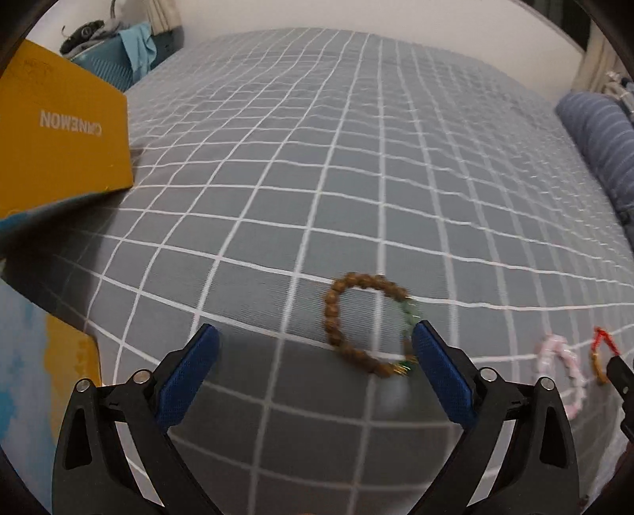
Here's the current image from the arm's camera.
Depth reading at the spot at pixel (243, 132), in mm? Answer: About 242 mm.
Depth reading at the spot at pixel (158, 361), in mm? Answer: About 105 mm.
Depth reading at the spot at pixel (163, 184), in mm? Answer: About 194 mm.
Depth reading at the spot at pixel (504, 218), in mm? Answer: About 176 mm.
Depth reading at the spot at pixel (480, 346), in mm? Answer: About 114 mm.
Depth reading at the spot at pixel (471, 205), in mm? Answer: About 183 mm.
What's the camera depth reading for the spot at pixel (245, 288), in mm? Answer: Approximately 133 mm.
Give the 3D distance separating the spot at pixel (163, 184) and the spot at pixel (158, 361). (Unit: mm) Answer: About 168 mm apart.
